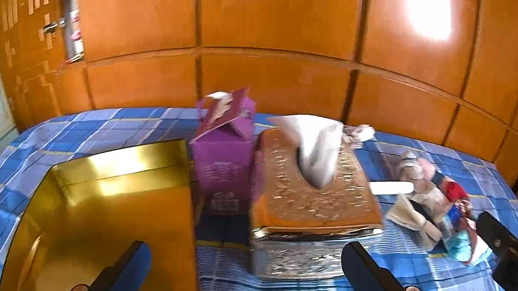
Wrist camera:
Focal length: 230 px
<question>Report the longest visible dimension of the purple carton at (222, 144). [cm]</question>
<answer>14.9 cm.</answer>
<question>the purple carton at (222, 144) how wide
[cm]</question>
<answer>6.4 cm.</answer>
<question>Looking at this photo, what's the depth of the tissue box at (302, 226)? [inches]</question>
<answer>6.8 in.</answer>
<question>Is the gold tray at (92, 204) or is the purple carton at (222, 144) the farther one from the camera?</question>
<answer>The gold tray.</answer>
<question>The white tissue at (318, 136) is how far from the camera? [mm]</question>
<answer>225 mm.</answer>
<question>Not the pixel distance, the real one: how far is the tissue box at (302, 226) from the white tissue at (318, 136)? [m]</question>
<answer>0.101 m.</answer>
